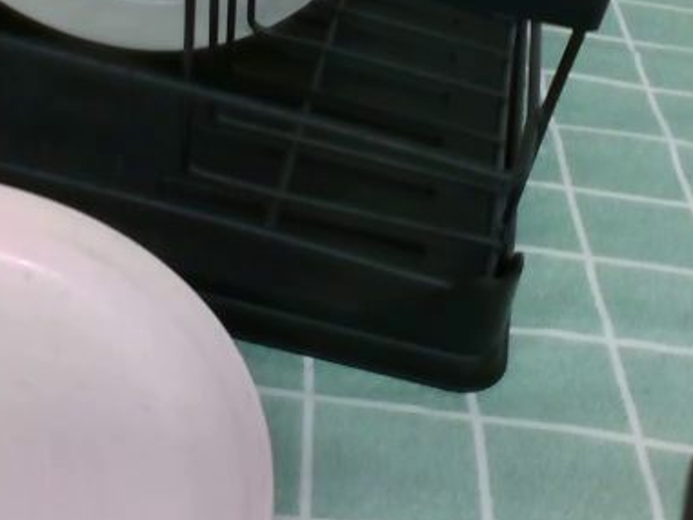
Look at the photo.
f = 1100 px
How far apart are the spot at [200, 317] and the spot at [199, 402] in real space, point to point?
25 millimeters.
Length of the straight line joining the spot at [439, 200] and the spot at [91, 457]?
148 millimeters.
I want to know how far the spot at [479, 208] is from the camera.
371 millimeters.
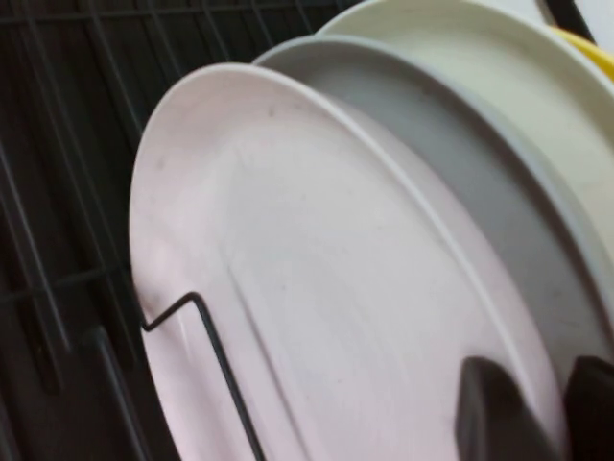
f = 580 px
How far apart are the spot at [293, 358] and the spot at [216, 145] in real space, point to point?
76 millimeters.
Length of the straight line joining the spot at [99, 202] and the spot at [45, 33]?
94 millimeters.
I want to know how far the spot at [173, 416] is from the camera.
239 millimeters.
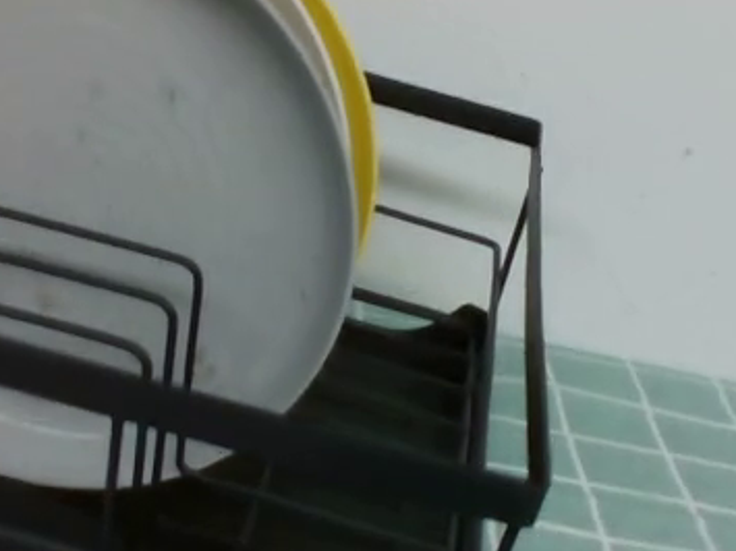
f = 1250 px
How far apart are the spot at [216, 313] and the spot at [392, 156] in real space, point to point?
189 millimeters.
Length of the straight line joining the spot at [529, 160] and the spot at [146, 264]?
229 millimeters.
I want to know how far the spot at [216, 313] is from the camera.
404 millimeters.
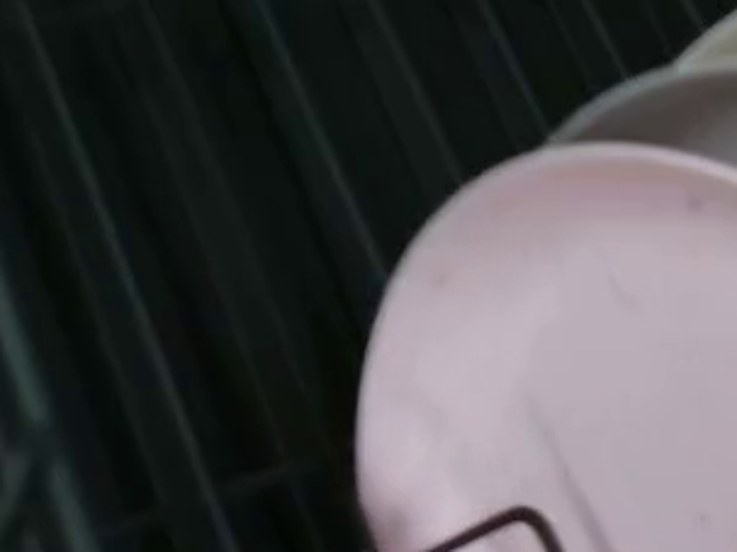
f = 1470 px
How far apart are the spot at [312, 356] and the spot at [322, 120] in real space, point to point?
71 millimeters.
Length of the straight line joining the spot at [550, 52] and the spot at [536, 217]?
183 millimeters.
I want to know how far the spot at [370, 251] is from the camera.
385 millimeters.
